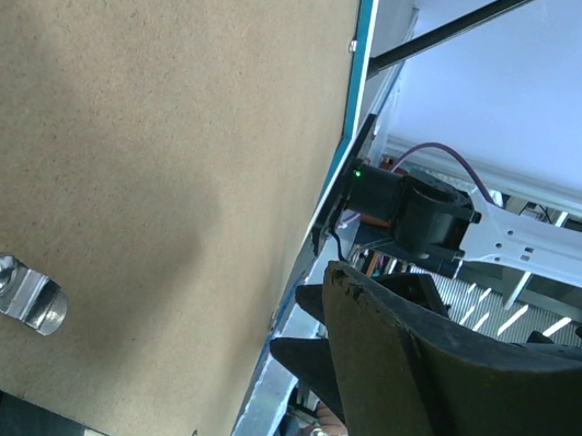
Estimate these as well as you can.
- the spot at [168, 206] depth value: 12.9 cm
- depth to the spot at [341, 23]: 29.8 cm
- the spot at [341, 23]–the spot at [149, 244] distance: 22.7 cm
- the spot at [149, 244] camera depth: 12.4 cm
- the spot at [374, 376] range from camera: 10.5 cm
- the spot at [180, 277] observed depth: 15.5 cm
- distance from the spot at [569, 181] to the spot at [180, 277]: 90.6 cm
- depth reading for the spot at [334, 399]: 33.8 cm
